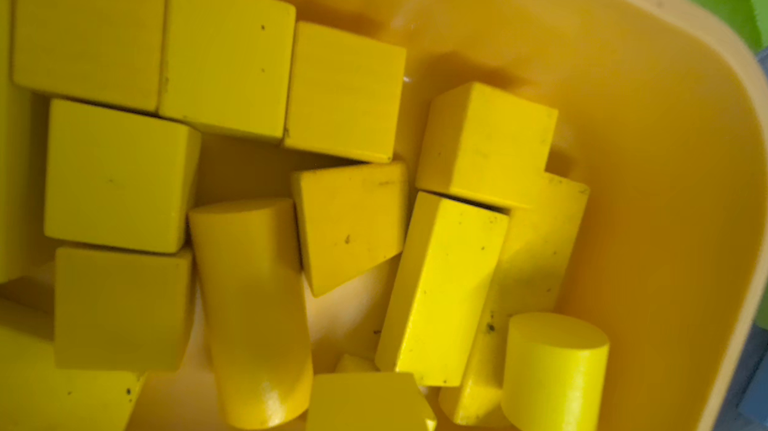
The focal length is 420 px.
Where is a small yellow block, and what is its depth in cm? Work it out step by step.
Location: (487, 135)
Endpoints: (425, 130), (547, 159)
Span in pixels = √((547 − 425)² + (159 − 130)²) = 125 px
True span ≈ 3.7 cm
Depth = focal length × true span ÷ span in pixels = 420 × 3.7 ÷ 125 = 12.4 cm
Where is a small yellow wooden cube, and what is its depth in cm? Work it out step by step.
Location: (121, 176)
Endpoints: (108, 245), (127, 113)
Span in pixels = √((127 − 108)² + (245 − 113)²) = 133 px
True span ≈ 3.0 cm
Depth = focal length × true span ÷ span in pixels = 420 × 3.0 ÷ 133 = 9.5 cm
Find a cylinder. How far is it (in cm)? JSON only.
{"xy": [557, 348], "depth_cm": 12.3}
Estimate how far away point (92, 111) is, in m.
0.094
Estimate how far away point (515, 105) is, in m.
0.119
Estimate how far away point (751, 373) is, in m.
0.214
